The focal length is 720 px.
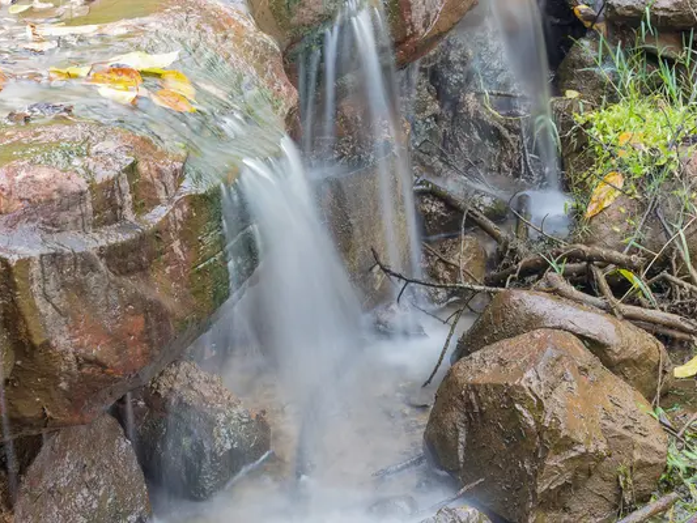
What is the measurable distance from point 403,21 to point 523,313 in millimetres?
2104

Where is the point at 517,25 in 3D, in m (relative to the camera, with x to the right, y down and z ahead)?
(1.72, -2.41, 7.31)

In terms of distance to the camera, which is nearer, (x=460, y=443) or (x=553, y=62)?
(x=460, y=443)

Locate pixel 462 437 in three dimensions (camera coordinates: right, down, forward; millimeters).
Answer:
(531, 820, 3341)

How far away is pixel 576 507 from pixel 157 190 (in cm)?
219

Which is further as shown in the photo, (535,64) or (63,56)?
(535,64)

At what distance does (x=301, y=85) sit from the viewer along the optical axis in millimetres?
4692

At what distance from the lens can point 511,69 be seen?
7.36 metres

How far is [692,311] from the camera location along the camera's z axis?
4389 mm

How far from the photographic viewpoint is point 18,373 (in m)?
2.19

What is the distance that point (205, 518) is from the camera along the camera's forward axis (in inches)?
135

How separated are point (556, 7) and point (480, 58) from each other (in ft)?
3.98

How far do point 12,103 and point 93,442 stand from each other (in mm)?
1417

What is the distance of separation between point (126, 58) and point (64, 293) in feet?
4.45

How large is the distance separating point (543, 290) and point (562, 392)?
1.24 meters

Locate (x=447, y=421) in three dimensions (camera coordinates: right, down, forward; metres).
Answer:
(0.47, 0.76, 3.40)

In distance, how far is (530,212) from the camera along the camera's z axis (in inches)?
245

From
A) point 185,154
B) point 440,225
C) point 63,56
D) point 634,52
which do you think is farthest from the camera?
point 634,52

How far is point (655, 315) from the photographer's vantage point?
13.3 ft

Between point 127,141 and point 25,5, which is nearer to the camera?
point 127,141

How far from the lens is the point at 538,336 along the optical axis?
336 centimetres

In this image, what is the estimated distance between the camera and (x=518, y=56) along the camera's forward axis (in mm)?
7402

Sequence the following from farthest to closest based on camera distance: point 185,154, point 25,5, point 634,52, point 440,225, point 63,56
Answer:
point 634,52, point 440,225, point 25,5, point 63,56, point 185,154
